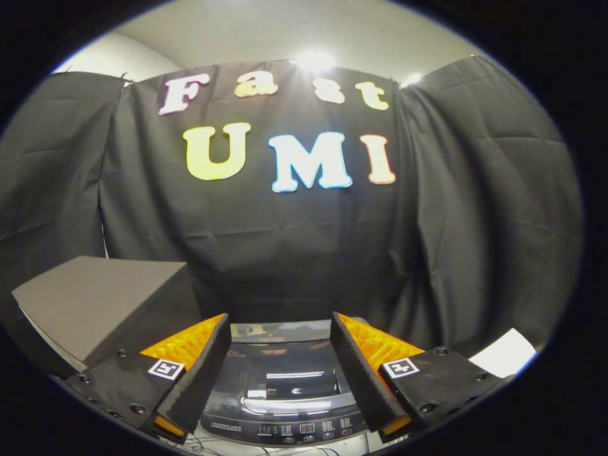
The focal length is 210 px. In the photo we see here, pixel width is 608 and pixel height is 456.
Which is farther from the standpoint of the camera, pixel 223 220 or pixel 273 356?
pixel 223 220

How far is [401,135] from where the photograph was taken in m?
0.940

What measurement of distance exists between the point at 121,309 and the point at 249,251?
2.331 ft

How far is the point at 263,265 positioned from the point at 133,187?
0.777 meters

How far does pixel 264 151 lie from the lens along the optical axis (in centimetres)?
87.1

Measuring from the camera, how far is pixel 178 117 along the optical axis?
2.528 feet

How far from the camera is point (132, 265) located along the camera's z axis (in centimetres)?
30.3

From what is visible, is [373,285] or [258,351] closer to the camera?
[258,351]

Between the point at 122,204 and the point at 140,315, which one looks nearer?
the point at 140,315

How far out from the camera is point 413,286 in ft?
3.111

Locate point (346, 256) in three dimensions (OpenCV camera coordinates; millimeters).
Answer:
(200, 151, 942)

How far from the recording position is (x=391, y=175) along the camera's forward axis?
3.091ft

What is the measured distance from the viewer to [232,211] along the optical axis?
0.868 metres

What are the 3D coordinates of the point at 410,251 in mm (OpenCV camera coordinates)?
(547, 131, 954)

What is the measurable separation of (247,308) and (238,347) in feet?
1.989

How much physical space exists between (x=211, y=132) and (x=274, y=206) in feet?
1.760

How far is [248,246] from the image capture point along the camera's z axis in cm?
87.6
